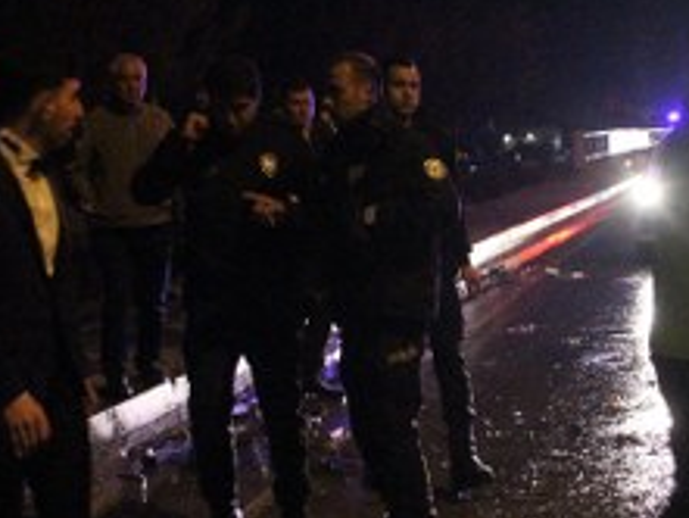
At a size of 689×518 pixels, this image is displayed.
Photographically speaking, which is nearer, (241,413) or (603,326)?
(241,413)

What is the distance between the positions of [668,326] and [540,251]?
656 inches

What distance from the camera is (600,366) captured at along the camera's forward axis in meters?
11.7

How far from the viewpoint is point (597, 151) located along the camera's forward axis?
5171 cm

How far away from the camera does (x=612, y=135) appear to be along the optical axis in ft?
195

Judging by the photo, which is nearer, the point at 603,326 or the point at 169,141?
the point at 169,141

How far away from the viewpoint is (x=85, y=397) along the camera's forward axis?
5040 millimetres

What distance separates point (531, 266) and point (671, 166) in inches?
576

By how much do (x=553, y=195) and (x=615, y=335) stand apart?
17816 mm

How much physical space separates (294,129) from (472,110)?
179 feet

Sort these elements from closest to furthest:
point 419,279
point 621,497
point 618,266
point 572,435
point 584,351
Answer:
point 419,279 → point 621,497 → point 572,435 → point 584,351 → point 618,266

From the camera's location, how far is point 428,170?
628 centimetres

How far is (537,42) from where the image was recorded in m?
69.4

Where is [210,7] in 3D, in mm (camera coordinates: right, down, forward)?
(-2583, -4865, 33075)

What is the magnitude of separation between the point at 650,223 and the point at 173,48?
1049 inches

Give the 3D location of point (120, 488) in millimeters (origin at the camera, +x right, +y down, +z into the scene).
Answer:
(-1105, 1133, 8481)

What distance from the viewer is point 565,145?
161 feet

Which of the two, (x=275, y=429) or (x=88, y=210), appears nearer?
(x=275, y=429)

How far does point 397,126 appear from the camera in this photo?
6.37m

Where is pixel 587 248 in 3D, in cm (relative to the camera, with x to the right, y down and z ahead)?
(313, -14, 2164)

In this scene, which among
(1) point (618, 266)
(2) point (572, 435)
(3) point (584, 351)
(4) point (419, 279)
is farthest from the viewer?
(1) point (618, 266)

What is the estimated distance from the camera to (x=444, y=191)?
6.46m

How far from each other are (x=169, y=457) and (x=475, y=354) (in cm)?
392
